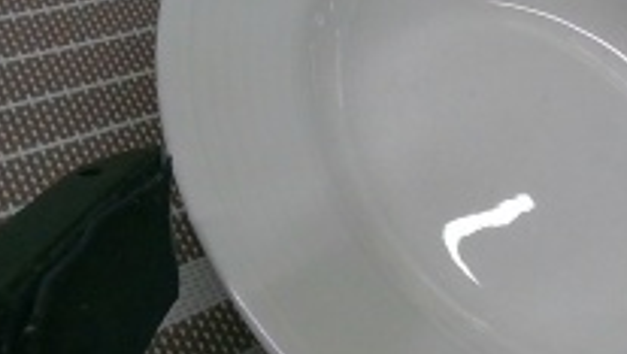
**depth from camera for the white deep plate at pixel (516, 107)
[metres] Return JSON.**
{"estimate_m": 0.187}

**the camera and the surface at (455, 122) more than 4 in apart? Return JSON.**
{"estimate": true}

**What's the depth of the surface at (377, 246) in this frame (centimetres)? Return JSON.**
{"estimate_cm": 13.3}

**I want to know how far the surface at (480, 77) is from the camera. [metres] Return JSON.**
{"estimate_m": 0.188}

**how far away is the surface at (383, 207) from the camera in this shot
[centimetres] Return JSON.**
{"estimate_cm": 15.5}

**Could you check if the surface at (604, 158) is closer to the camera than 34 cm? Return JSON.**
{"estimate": true}

